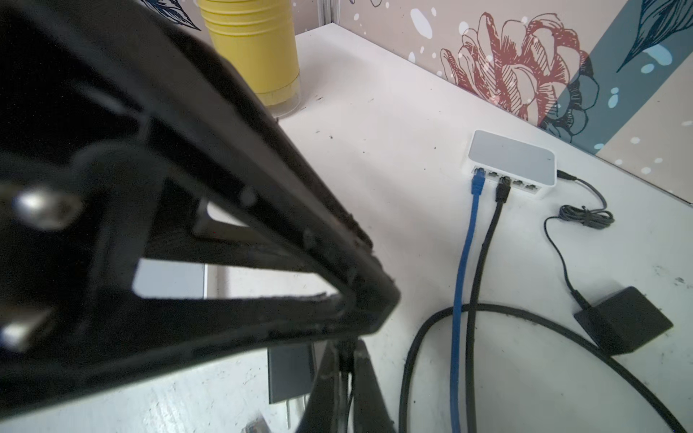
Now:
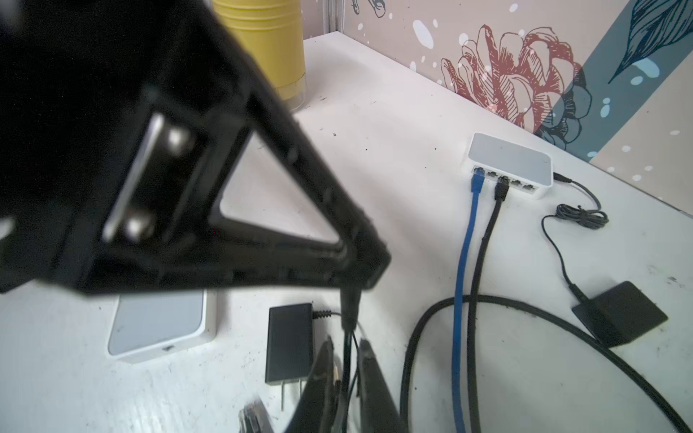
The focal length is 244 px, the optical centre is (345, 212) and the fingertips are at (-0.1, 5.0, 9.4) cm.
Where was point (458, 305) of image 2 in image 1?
[457, 315]
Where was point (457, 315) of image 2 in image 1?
[456, 326]
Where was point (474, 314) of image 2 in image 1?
[473, 324]
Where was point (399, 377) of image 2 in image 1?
[397, 391]
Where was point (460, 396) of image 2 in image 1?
[458, 410]
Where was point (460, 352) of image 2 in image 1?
[458, 364]
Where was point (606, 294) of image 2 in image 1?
[610, 300]
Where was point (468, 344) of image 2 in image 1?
[466, 356]
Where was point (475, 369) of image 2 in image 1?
[473, 381]
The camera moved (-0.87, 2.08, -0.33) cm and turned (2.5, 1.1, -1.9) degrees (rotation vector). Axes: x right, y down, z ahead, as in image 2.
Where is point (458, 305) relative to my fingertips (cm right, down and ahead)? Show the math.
Match in image 1: (457, 315)
Lens distortion: small
Corrected for the turn = (457, 315) rotated by (-2.5, -1.1, 1.9) degrees = (450, 330)
Parallax in y = 330 - 305 = 25 px
Pixels from centre = 330 - 212 = 118 px
Depth = (focal length · move down - pixels from centre · move ahead) / parallax = (244 · 2.08 - 118 · (-0.33)) / 25 = (507.52 - (-38.94)) / 25 = 546.46 / 25 = 21.9 cm
Right of the camera ≈ 10.2 cm
Down from the camera ≈ 7.8 cm
Offset = (right, down, depth) - fingertips = (10.2, 7.8, 21.9) - (-0.1, 5.0, 9.4) = (10.3, 2.8, 12.5) cm
Between the fingers? no
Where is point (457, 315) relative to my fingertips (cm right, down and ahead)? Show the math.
Match in image 1: (456, 326)
Lens distortion: small
Corrected for the turn = (456, 326) rotated by (-2.5, -1.1, 1.9) degrees = (449, 342)
Parallax in y = 342 - 315 = 27 px
Pixels from centre = 342 - 212 = 130 px
Depth = (focal length · move down - pixels from centre · move ahead) / parallax = (244 · 2.08 - 130 · (-0.33)) / 27 = (507.52 - (-42.9)) / 27 = 550.42 / 27 = 20.4 cm
Right of the camera ≈ 9.4 cm
Down from the camera ≈ 8.1 cm
Offset = (right, down, depth) - fingertips = (9.4, 8.1, 20.4) - (-0.1, 5.0, 9.4) = (9.5, 3.1, 11.0) cm
Between the fingers? no
